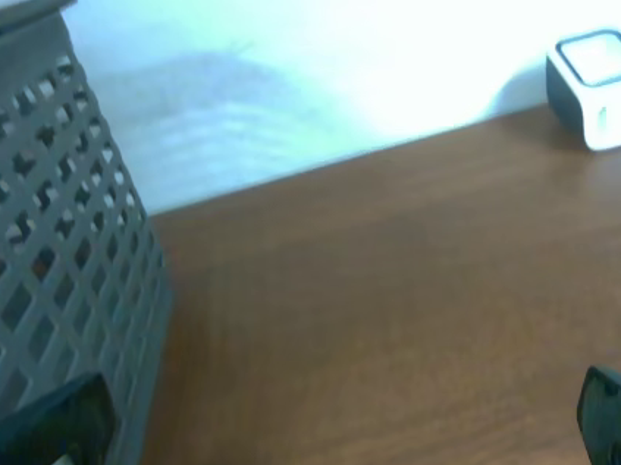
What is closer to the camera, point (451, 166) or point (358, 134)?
point (451, 166)

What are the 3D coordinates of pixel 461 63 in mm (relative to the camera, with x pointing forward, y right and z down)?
(576, 188, -210)

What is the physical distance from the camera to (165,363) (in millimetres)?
428

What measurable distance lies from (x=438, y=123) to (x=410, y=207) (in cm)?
17.7

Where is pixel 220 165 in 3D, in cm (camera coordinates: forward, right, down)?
(64.5, -11.8, -9.0)

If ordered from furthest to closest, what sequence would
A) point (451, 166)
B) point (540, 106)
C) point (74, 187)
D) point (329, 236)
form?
1. point (540, 106)
2. point (451, 166)
3. point (329, 236)
4. point (74, 187)

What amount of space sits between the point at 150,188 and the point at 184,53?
19.1cm

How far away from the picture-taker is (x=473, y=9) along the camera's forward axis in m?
0.541

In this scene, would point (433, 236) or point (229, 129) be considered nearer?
point (433, 236)

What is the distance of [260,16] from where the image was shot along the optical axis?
54.3 centimetres

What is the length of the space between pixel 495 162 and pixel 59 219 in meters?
0.431

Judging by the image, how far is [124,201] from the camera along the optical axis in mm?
402

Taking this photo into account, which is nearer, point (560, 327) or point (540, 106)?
point (560, 327)

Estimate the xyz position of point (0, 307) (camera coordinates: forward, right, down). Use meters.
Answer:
(0.234, -0.144, 0.035)

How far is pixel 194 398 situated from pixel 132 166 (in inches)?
14.31

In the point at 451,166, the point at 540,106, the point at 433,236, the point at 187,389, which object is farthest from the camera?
the point at 540,106

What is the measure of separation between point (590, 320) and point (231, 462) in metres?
0.272

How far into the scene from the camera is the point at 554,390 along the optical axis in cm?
29.6

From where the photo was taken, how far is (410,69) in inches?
22.82

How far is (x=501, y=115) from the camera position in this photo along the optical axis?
60.6 centimetres

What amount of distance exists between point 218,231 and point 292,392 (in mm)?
269

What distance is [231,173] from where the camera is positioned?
653mm

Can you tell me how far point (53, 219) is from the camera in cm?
29.4
